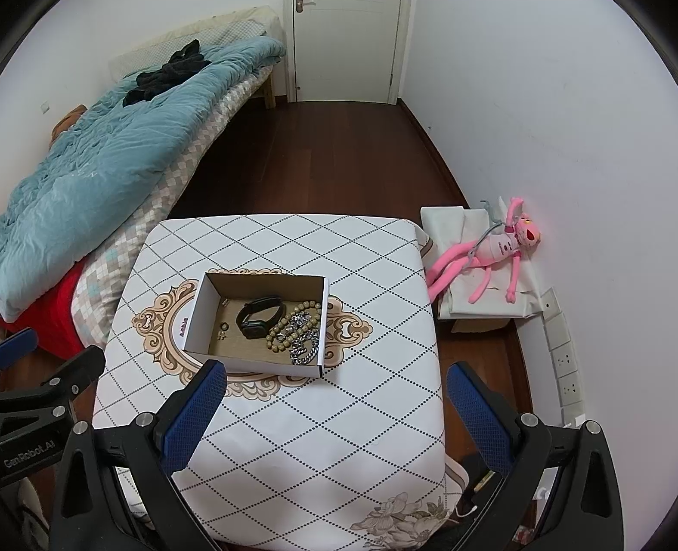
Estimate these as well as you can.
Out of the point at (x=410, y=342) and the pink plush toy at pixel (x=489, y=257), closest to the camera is the point at (x=410, y=342).
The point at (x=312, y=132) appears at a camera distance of one hundred fifty-six centimetres.
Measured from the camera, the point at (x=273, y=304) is thirty-nine centimetres away.
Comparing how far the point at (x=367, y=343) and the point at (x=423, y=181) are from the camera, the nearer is the point at (x=367, y=343).
